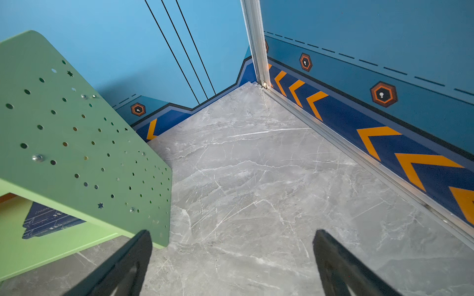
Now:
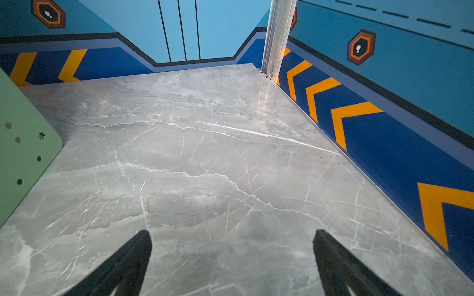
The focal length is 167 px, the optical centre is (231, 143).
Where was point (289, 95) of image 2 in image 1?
[281, 93]
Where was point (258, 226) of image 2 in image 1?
[269, 177]
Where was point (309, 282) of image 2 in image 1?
[293, 190]
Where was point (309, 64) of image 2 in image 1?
[285, 72]
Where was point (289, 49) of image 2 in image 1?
[270, 64]
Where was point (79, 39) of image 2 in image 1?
[152, 115]
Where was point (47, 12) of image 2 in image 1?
[137, 109]
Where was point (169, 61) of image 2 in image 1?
[198, 103]
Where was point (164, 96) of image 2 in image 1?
[204, 128]
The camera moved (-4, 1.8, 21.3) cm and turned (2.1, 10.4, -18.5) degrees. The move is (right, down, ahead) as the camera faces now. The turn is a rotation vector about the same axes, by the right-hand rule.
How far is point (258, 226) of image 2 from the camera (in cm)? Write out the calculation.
Match in image 1: (269, 177)
Lens distortion: small, but non-square pixels can throw off triangulation
Depth ≈ 17.6 cm
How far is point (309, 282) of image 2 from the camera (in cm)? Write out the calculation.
Match in image 1: (293, 190)
Lens distortion: small, but non-square pixels can throw off triangulation
Depth ≈ 14.7 cm
